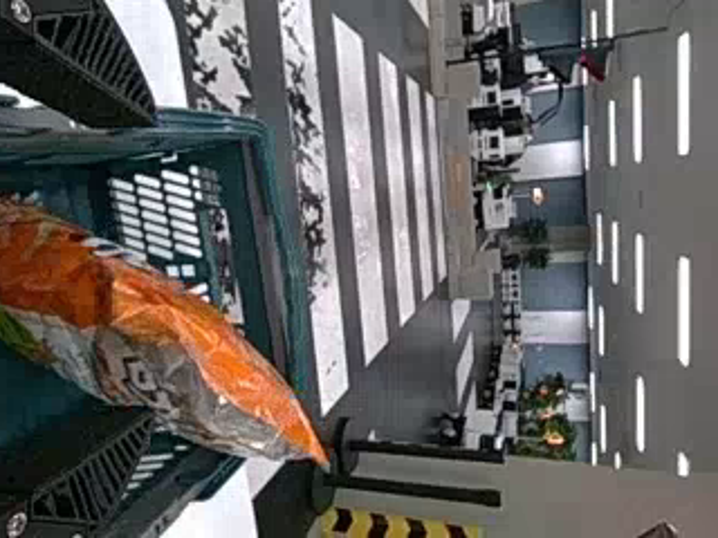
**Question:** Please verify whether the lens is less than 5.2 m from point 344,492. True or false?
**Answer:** true

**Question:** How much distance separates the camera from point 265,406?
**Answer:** 0.22 m

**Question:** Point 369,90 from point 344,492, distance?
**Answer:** 2.68 m

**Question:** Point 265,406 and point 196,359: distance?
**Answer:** 0.05 m

